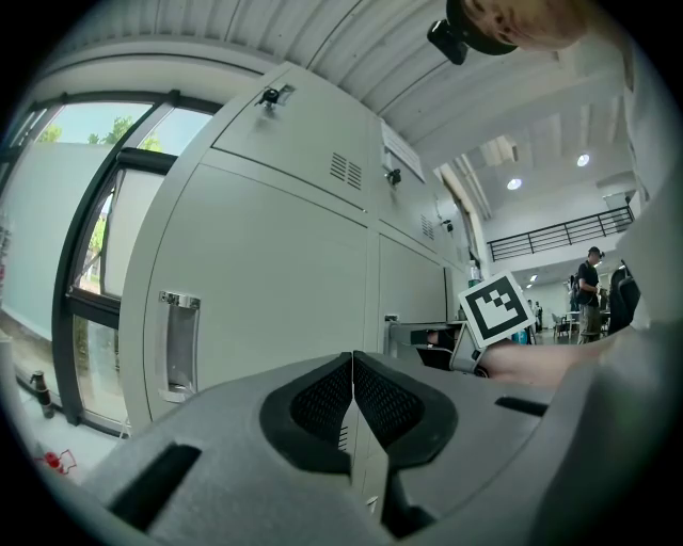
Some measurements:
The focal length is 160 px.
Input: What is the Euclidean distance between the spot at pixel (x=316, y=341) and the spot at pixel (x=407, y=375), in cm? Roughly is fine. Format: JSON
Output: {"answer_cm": 14}
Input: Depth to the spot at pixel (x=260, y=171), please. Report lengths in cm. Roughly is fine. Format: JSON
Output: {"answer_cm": 18}
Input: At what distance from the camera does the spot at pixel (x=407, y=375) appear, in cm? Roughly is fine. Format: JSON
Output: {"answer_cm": 7}
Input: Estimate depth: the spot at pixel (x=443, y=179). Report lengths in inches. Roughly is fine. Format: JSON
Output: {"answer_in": 143}
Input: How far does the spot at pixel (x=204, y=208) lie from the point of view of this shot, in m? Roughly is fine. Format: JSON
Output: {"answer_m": 0.13}
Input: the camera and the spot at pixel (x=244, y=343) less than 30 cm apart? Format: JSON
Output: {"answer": true}
